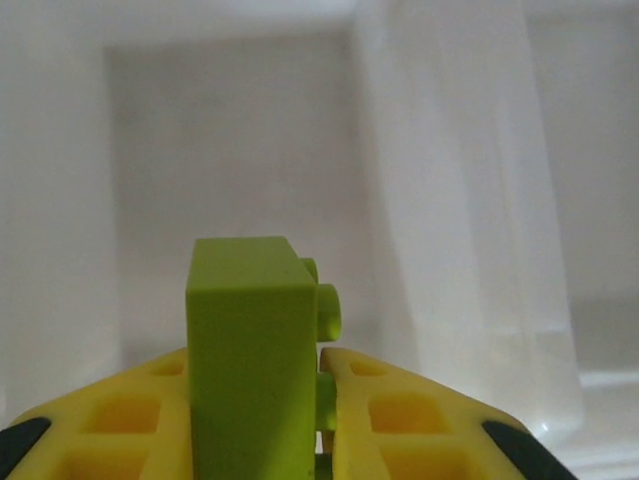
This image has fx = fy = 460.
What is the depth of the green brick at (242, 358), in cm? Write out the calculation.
Real size ≈ 1.9 cm
Opposite edges: (189, 358), (316, 358)
Size in the image = 316 − 189 = 127 px
Distance = focal length × real size ÷ size in the image = 460 × 1.9 ÷ 127 = 6.9 cm
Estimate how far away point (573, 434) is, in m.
0.101
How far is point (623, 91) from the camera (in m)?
0.186
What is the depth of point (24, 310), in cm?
10.4
